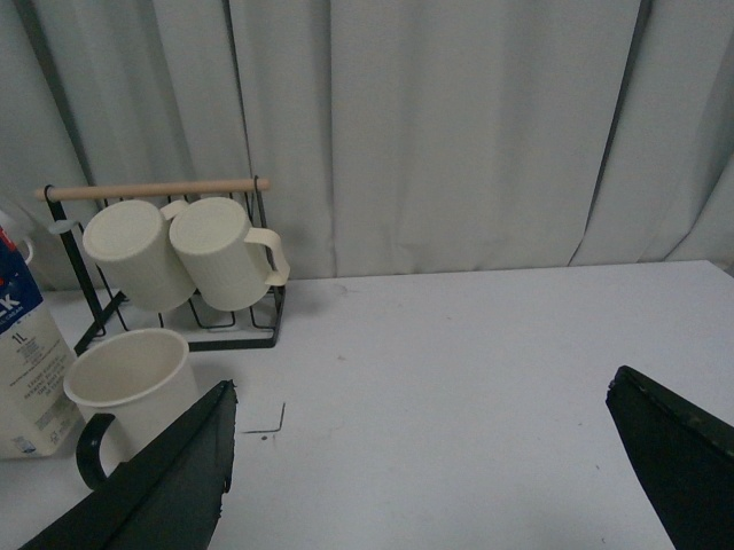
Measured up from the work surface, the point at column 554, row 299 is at 0.0 in.
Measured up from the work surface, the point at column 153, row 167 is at 7.1 in.
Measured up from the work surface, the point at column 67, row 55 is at 11.9 in.
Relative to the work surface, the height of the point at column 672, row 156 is 6.9 in.
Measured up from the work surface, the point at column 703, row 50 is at 11.5 in.
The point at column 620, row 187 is 5.3 in above the work surface.
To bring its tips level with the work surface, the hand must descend 10.3 in.
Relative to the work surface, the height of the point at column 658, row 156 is 7.0 in.
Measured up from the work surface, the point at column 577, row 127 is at 8.4 in.
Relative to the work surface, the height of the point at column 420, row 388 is 0.0 in.
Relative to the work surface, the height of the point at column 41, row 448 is 1.1 in.
